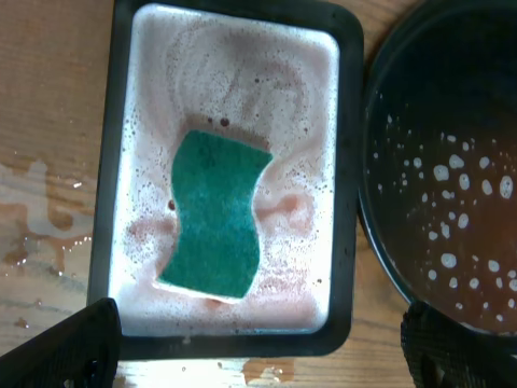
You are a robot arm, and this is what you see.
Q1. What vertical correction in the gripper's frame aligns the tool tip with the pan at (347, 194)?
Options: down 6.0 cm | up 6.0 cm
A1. down 6.0 cm

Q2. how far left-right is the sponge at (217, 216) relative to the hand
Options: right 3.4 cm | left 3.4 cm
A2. left 3.4 cm

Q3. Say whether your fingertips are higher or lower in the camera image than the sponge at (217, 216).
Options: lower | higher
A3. lower

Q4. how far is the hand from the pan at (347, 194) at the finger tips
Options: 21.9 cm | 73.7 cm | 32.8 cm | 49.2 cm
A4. 21.9 cm

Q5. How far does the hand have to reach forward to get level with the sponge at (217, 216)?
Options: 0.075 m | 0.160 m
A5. 0.160 m

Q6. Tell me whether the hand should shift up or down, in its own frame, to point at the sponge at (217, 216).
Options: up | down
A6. down

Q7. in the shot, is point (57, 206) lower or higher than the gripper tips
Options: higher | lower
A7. higher

